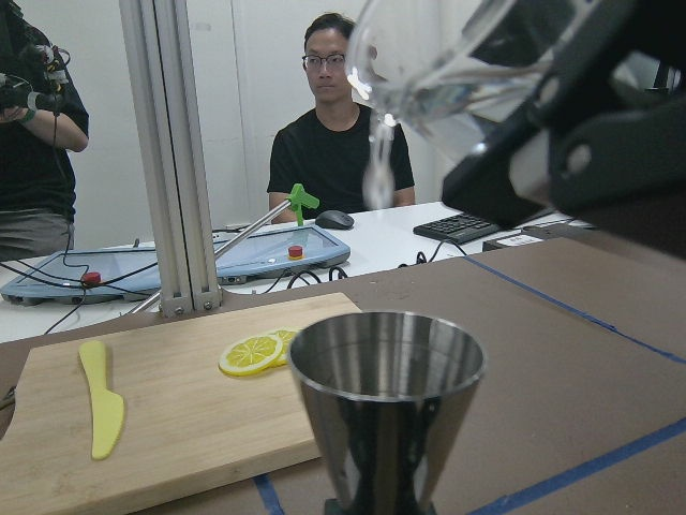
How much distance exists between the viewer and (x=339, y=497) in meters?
0.181

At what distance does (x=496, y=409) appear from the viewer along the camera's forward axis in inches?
16.07

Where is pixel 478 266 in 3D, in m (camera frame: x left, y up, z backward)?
(-0.195, -0.009, -0.719)

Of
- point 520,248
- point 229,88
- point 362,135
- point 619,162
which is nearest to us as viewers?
point 619,162

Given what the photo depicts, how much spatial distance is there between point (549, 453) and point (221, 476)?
23.1 cm

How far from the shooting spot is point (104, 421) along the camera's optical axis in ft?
1.219

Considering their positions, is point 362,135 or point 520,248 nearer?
point 520,248

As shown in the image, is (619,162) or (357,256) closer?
(619,162)

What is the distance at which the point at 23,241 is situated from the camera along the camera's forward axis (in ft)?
4.241

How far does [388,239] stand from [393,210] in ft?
0.952

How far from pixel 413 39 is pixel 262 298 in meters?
0.527

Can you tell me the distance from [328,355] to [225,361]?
0.866 ft

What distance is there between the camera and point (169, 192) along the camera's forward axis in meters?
0.530

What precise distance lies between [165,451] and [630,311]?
515 mm

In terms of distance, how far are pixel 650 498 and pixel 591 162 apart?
334 millimetres

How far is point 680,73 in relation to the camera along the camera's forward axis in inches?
3.06

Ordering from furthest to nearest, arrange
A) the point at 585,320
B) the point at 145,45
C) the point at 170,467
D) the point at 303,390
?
1. the point at 585,320
2. the point at 145,45
3. the point at 170,467
4. the point at 303,390

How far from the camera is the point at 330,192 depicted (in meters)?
1.660

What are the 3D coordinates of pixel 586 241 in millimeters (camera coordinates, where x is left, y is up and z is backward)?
(-399, 30, -817)

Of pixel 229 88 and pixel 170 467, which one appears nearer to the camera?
pixel 170 467

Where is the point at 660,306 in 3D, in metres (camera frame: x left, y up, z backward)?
(-0.373, -0.054, -0.585)

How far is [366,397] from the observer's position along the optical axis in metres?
0.143

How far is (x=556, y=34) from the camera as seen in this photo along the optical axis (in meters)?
0.095
